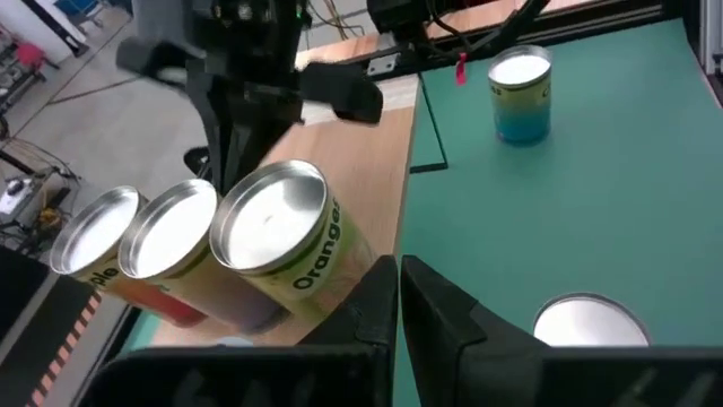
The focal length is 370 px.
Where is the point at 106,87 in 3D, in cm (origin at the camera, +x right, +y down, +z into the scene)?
(-284.0, -131.2, 399.0)

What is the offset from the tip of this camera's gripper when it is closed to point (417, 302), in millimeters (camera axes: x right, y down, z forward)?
(1, 2, -30)

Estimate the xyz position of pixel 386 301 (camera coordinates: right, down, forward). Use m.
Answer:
(0.005, 0.019, 0.075)

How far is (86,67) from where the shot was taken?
4.762 meters

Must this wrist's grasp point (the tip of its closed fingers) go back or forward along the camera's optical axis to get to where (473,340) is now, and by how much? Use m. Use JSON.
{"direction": "back", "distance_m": 0.051}

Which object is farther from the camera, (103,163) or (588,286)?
(103,163)

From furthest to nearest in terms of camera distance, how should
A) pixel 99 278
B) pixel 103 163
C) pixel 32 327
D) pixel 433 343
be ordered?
pixel 103 163, pixel 32 327, pixel 99 278, pixel 433 343

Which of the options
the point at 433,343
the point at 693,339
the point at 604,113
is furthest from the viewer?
the point at 604,113

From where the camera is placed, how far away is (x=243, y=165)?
0.831 ft

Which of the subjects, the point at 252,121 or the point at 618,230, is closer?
the point at 252,121

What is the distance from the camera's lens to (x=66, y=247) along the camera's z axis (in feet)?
0.774

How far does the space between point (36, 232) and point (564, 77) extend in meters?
3.392

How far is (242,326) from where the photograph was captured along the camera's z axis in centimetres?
25.0

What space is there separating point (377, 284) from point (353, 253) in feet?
0.391

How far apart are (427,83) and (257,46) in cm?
41.7

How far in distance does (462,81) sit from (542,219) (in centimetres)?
25.0

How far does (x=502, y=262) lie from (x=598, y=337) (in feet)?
0.489

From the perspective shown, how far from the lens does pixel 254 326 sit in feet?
0.829

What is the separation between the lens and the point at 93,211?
25.0 cm

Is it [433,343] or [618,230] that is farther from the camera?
[618,230]

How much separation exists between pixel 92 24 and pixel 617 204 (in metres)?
7.070

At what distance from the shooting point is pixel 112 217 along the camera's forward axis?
0.780ft

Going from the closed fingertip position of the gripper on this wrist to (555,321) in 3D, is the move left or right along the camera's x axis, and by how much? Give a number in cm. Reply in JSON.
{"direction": "right", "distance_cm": 11.8}

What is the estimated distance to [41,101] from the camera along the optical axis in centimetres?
452.6

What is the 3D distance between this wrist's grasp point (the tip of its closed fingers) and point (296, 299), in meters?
0.099

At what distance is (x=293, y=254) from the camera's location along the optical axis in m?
0.168

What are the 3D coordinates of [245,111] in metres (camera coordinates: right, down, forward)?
(-0.078, -0.062, 0.238)
